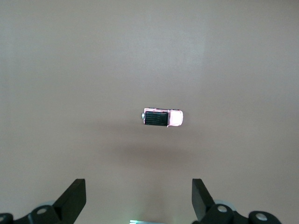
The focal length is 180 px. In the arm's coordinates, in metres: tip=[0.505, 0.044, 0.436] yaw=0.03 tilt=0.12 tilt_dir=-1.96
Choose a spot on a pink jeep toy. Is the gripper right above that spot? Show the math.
Pink jeep toy: at (162, 117)
Going straight down, the gripper lands at: (154, 106)
Gap right in the image ≈ 0.027 m
Gap up in the image ≈ -0.034 m
Image right, in the arm's axes = (cos(yaw), sin(yaw)) = (cos(0.03), sin(0.03)) = (1.000, 0.030)
Image up, in the arm's axes = (-sin(yaw), cos(yaw)) = (-0.030, 1.000)
Move = gap right * image right + gap up * image up = 0.027 * (1.000, 0.030) + (-0.034) * (-0.030, 1.000) = (0.028, -0.033) m
Target = tip + move = (0.505, 0.044) + (0.028, -0.033) = (0.533, 0.011) m
Distance to move = sqrt(0.028^2 + (-0.033)^2) = 0.043 m
Lined up (within 0.02 m)? 0.043 >= 0.02, so no
